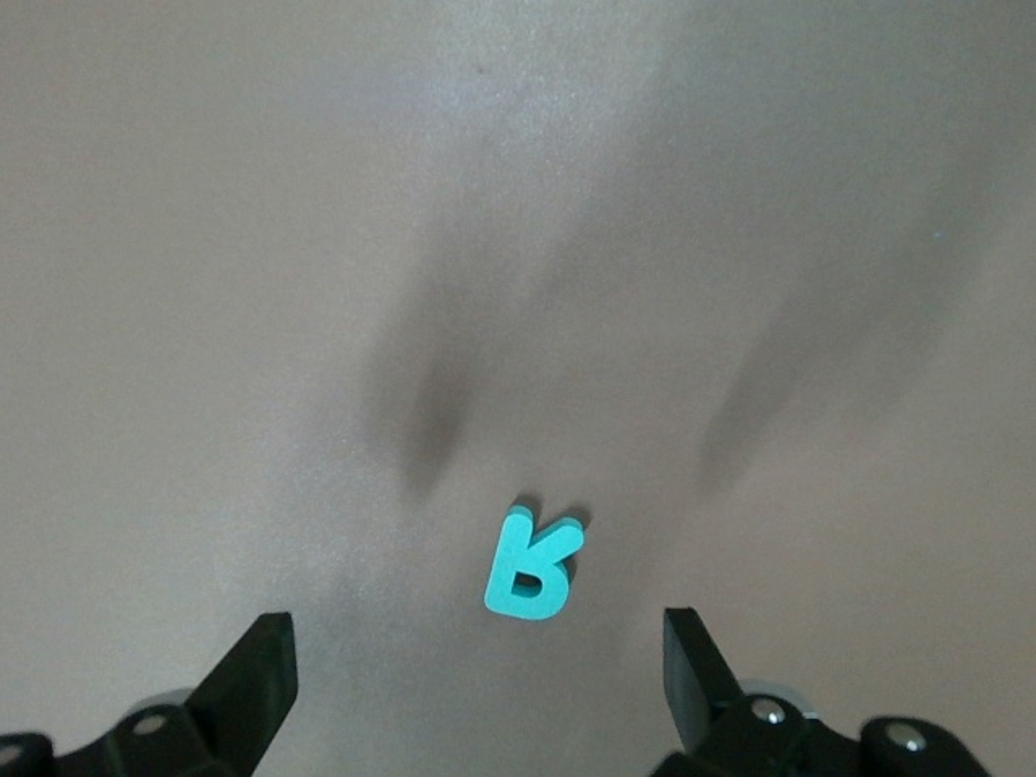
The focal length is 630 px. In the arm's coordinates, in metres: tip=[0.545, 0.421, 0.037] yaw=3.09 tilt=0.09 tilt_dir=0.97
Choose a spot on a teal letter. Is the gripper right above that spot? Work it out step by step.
Teal letter: pixel (523, 554)
Spot straight below the gripper: (491, 559)
Error right in the image ≈ 0.010 m
Error up in the image ≈ 0.002 m
Image right, in the arm's axes = (cos(yaw), sin(yaw)) = (cos(3.09), sin(3.09)) = (-0.999, 0.052)
Image up, in the arm's axes = (-sin(yaw), cos(yaw)) = (-0.052, -0.999)
Move = error right × image right + error up × image up = 0.010 × (-0.999, 0.052) + 0.002 × (-0.052, -0.999) = (-0.010, -0.001) m
New position = tip + move = (0.545, 0.421) + (-0.010, -0.001) = (0.535, 0.420) m
Distance to move = √((-0.010)² + (-0.001)²) = 0.010 m
Lined up (within 0.02 m)? 0.010 < 0.02, so yes
